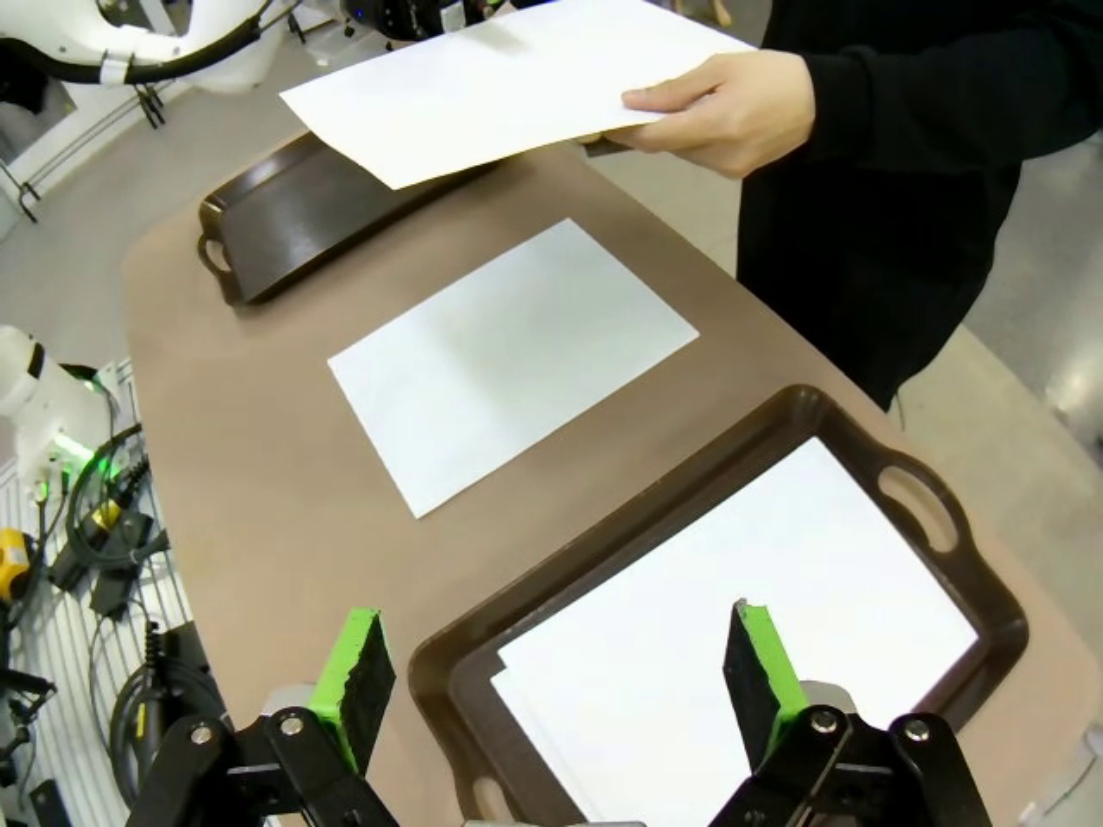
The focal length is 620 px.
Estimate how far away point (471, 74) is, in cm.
38.0
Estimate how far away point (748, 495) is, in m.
0.46
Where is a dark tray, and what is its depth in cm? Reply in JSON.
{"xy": [454, 667], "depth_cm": 42.7}
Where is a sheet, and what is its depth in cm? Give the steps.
Position in the image: (461, 383)
Opposite edges: (371, 440), (634, 275)
Span in pixels = sqrt((634 - 371)**2 + (440 - 275)**2) = 310 px
Real span ~ 29.4 cm
Distance = focal length * real span / span in pixels = 620 * 29.4 / 310 = 58.8 cm
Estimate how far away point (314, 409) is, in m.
0.57
